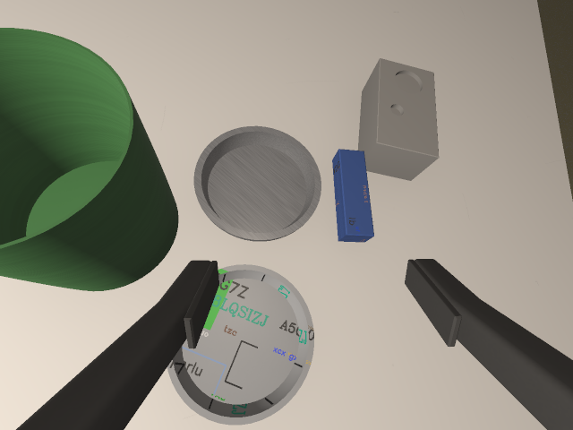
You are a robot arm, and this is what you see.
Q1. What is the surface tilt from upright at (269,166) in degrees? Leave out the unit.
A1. 90

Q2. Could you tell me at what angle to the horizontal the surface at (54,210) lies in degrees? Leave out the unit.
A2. 0

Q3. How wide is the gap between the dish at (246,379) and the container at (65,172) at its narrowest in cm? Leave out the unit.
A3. 2.7

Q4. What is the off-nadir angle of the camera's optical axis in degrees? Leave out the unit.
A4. 23

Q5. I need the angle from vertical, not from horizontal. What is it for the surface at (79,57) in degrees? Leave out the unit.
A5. 0

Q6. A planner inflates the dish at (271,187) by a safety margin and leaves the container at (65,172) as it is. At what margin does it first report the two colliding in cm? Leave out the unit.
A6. 1.4

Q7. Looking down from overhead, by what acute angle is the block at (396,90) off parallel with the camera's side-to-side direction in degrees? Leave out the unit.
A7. 81

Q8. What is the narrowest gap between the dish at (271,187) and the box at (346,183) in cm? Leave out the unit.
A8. 1.5

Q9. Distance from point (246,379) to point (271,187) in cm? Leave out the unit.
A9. 12.5

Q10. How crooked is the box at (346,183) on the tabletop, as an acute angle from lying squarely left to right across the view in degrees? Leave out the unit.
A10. 90

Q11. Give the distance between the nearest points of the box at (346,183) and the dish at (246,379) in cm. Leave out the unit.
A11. 4.9

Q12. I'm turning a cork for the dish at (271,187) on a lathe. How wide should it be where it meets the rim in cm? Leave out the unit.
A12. 7.8

